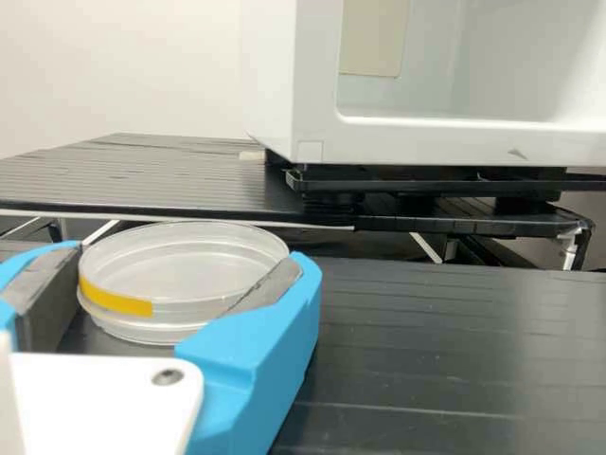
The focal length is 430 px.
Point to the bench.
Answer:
[436,360]

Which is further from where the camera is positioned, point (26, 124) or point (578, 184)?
point (26, 124)

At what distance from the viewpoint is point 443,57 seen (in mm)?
608

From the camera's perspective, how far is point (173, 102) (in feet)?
3.22

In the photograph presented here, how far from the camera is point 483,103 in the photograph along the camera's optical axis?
0.58 metres

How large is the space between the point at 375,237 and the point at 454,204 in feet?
0.31

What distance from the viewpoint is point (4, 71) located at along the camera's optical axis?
95.0 cm

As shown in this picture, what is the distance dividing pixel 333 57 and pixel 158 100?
76.0cm

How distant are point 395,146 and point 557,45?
0.820ft

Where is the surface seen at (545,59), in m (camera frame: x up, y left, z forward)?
(0.186, -0.270, 0.475)

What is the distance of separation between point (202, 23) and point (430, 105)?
1.851 ft

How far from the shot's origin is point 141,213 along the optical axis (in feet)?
1.28

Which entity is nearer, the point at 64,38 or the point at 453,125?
the point at 453,125

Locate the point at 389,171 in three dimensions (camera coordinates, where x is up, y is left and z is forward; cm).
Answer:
(5.0, -7.9, 38.6)

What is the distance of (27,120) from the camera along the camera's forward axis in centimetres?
98.8

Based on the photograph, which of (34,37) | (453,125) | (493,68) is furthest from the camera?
(34,37)

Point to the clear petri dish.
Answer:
(181, 275)

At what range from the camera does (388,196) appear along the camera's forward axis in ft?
1.42

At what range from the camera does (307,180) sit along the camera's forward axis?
1.231 feet
